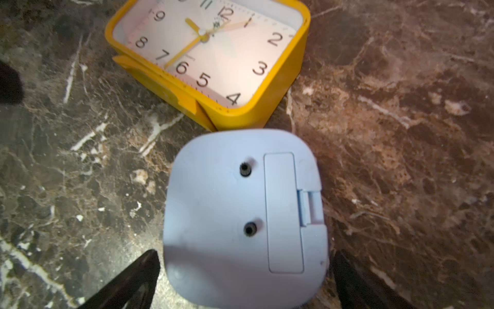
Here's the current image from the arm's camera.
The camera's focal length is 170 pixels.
- distance camera the yellow alarm clock at pixel (211,53)
In centimeters, please.
- 13.8 cm
- Work out how much the end effector should move sideways and vertically to point at the yellow alarm clock at pixel (211,53). In centimeters, please.
- left by 2.8 cm, up by 9.6 cm
